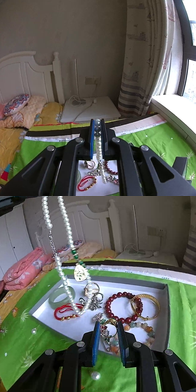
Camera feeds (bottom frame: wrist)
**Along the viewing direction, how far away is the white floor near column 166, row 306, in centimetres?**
roughly 16 cm

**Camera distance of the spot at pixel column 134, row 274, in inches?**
roughly 12 in

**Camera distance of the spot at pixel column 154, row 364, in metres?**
roughly 0.06 m

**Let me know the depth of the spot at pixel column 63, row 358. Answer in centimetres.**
roughly 7 cm

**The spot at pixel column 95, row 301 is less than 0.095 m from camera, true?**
no

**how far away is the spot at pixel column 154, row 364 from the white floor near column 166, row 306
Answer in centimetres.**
roughly 14 cm

